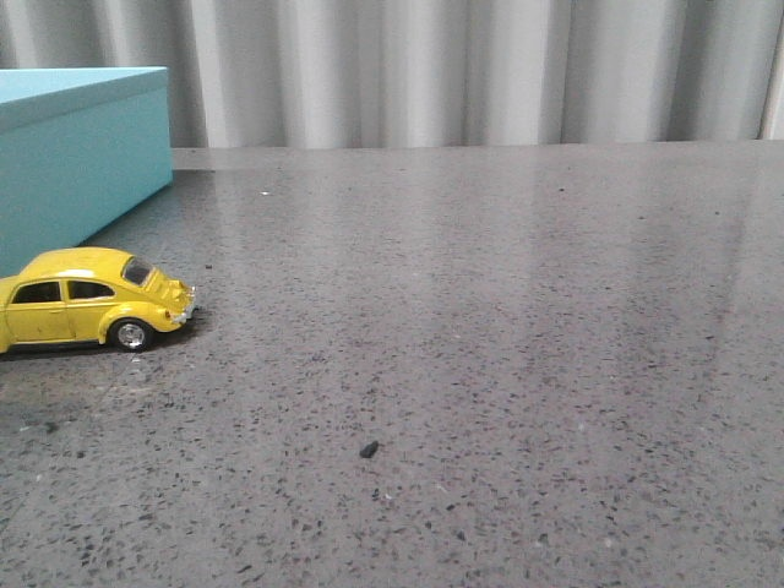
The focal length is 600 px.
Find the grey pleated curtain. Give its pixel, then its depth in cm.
(243, 72), 71.7 cm
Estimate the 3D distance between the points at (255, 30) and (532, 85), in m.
0.335
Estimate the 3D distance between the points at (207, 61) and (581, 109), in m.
0.462
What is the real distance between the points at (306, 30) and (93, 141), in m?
0.338
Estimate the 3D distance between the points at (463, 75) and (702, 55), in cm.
29.1
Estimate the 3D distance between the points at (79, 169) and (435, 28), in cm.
43.1
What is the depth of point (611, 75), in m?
0.723
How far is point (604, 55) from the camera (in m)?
0.726
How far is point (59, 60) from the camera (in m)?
0.706
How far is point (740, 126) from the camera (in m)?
0.709
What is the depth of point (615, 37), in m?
0.708
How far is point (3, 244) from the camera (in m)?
0.327
